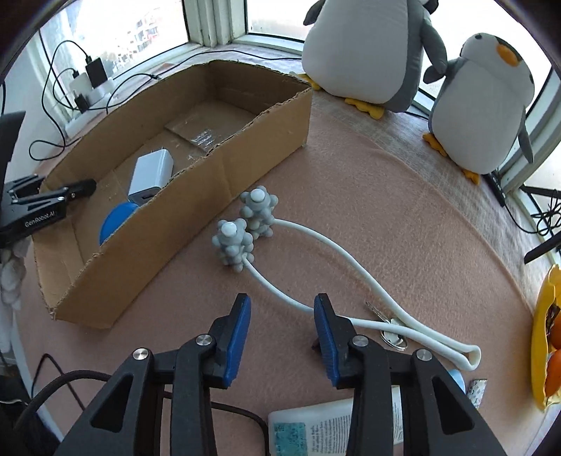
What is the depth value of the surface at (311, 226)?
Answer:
6.5 inches
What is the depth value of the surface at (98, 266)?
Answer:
3.4 inches
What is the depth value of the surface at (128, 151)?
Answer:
7.6 inches
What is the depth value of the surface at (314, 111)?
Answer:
9.0 inches
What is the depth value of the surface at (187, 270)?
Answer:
5.9 inches
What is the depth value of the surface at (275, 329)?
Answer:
5.3 inches
